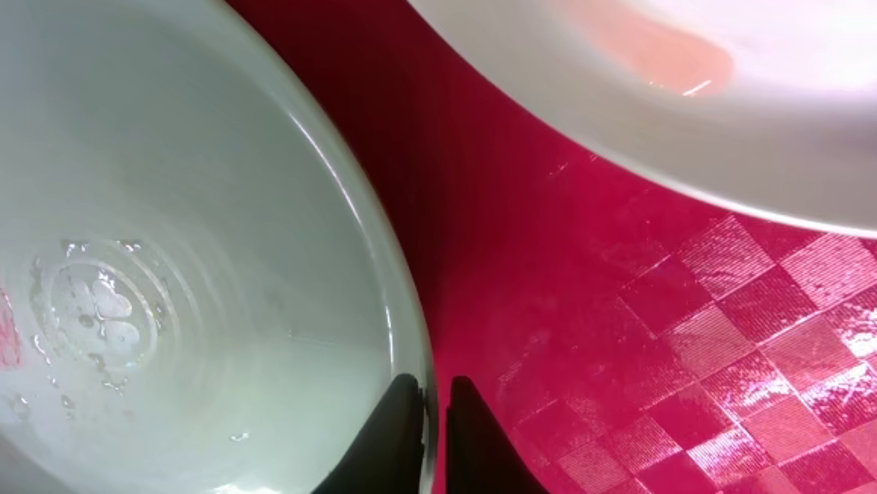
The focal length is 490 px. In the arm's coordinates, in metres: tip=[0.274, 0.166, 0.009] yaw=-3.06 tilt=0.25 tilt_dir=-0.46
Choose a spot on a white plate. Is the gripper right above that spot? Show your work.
White plate: at (187, 326)
Spot straight below the gripper: (444, 356)
Offset right in the picture ≈ -0.064 m
Offset up in the picture ≈ 0.000 m
Picture right, in the arm's axes = (cos(yaw), sin(yaw)) = (cos(-3.06), sin(-3.06)) = (-0.997, -0.082)
Picture up, in the arm's axes = (-sin(yaw), cos(yaw)) = (0.082, -0.997)
Move = offset right × picture right + offset up × picture up = -0.064 × (-0.997, -0.082) + 0.000 × (0.082, -0.997) = (0.064, 0.005) m
Goal = tip + move = (0.274, 0.166) + (0.064, 0.005) = (0.338, 0.171) m
Distance to move = √(0.064² + 0.005²) = 0.064 m
Lined up (within 0.02 m)? 0.064 ≥ 0.02, so no
